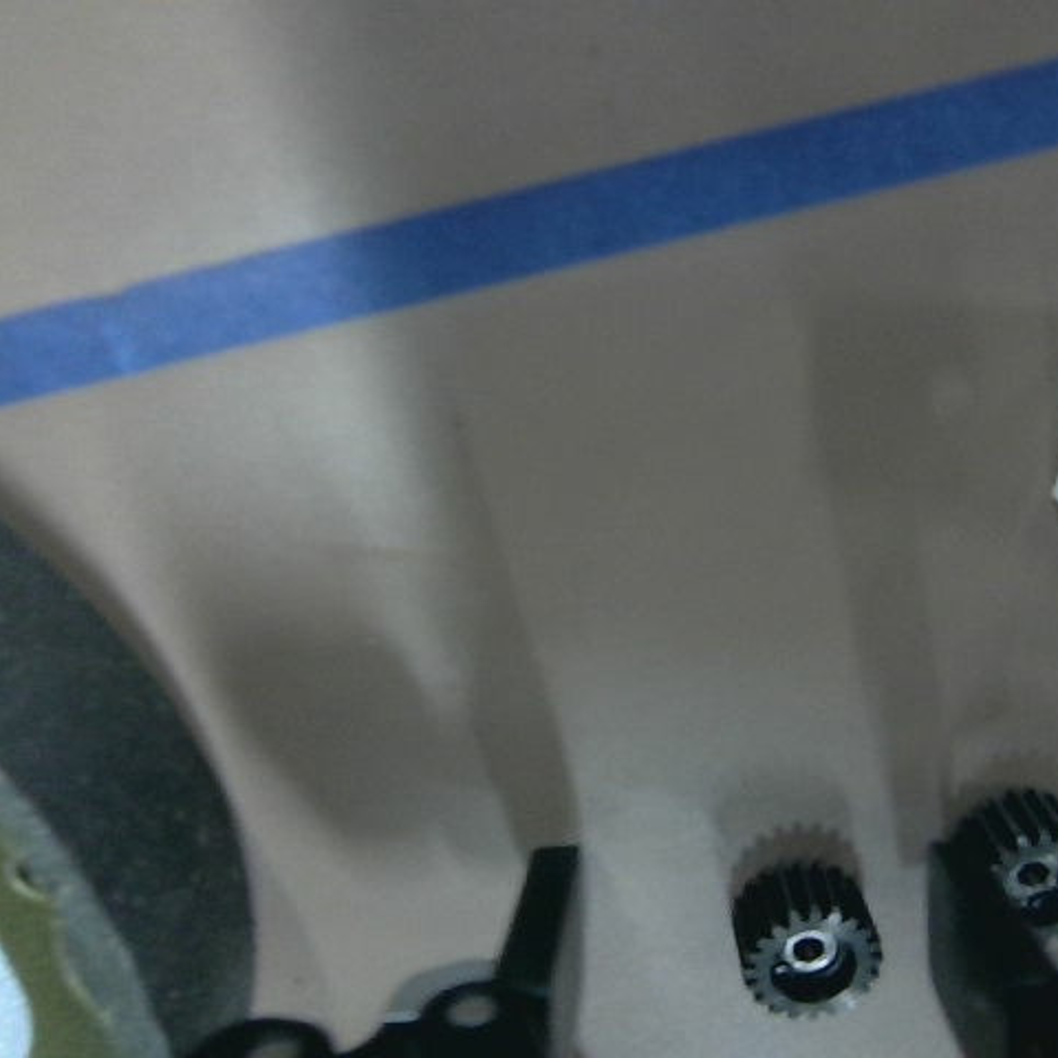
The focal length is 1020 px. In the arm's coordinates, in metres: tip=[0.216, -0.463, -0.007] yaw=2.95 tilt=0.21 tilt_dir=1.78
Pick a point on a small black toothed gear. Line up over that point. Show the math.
Small black toothed gear: pixel (1048, 860)
Going straight down, the gripper lands at: (753, 899)
Error right in the image ~ 0.043 m
Error up in the image ~ 0.009 m
Image right, in the arm's axes = (cos(yaw), sin(yaw)) = (cos(2.95), sin(2.95)) = (-0.982, 0.190)
Image up, in the arm's axes = (-sin(yaw), cos(yaw)) = (-0.190, -0.982)
Move = error right * image right + error up * image up = 0.043 * (-0.982, 0.190) + 0.009 * (-0.190, -0.982) = (-0.044, -0.001) m
Goal = tip + move = (0.216, -0.463) + (-0.044, -0.001) = (0.172, -0.464) m
Length of the move = sqrt((-0.044)**2 + (-0.001)**2) = 0.044 m
Lined up before moving (within 0.02 m)? 0.044 >= 0.02, so no
